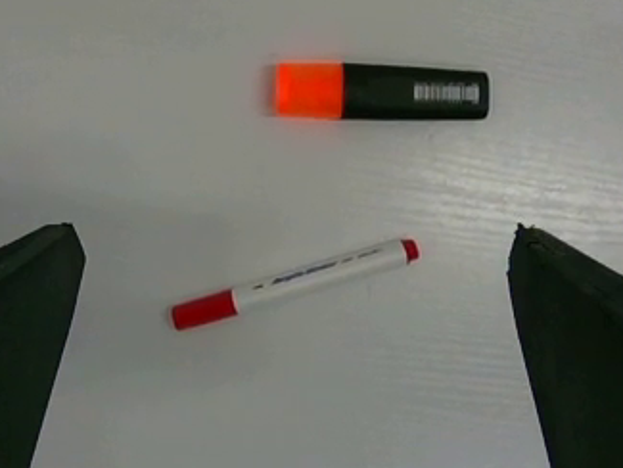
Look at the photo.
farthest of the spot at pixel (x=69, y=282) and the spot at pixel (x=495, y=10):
The spot at pixel (x=495, y=10).
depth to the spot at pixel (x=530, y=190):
14.8 inches.
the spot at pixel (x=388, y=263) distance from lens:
14.5 inches.
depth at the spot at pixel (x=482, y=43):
14.6 inches.
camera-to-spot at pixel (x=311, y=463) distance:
14.8 inches.
